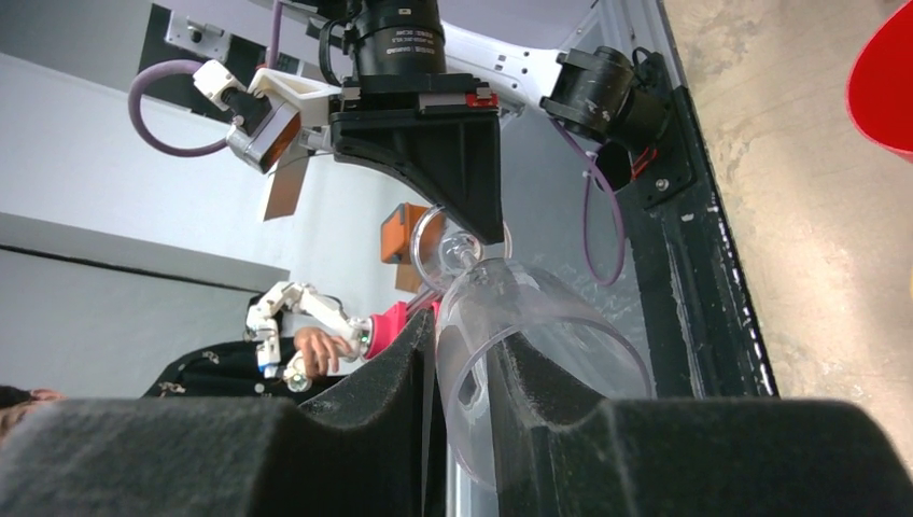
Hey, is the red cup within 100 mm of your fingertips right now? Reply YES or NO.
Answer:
NO
